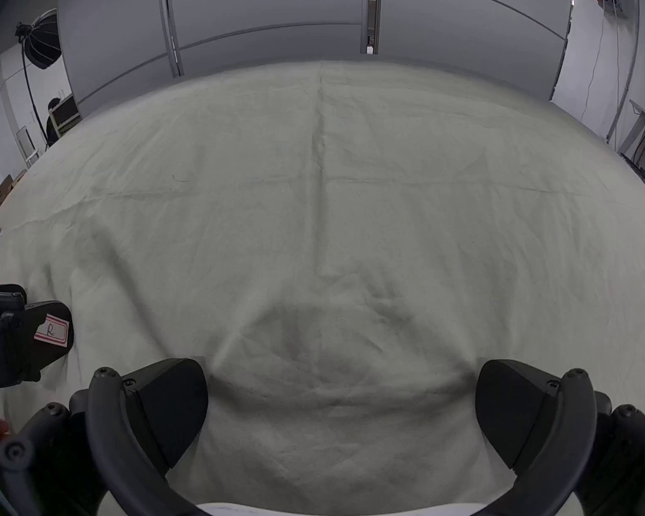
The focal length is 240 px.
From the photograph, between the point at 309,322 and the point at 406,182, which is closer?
the point at 309,322

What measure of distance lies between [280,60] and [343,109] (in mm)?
385

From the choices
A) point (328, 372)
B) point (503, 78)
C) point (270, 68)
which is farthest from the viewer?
point (503, 78)

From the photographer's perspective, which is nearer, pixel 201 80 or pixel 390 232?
pixel 390 232

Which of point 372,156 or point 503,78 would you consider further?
point 503,78

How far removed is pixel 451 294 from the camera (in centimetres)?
17.3

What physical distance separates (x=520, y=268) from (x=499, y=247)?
1.20 inches

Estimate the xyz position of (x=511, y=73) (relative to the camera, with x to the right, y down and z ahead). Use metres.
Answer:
(1.019, -1.022, 0.758)

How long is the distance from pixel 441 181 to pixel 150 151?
1.327 feet

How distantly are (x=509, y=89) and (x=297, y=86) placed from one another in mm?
660

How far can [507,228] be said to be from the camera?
19.5 cm

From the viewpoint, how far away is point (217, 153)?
0.26 metres

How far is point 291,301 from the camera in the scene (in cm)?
17.8

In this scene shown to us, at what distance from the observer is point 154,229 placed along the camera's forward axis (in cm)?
21.5

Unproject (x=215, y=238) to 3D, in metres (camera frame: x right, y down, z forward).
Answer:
(-0.097, -0.017, 0.203)

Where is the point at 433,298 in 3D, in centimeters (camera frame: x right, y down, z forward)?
(8.7, 3.2, 17.4)

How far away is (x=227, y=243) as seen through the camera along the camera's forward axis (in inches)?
7.89

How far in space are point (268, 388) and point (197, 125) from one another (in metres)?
0.36

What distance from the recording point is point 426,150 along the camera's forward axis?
9.64 inches

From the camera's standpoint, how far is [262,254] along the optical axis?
0.19m

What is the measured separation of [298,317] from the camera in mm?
173

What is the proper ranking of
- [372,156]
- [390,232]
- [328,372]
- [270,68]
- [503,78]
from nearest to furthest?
1. [328,372]
2. [390,232]
3. [372,156]
4. [270,68]
5. [503,78]

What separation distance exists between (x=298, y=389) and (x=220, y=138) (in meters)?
0.30
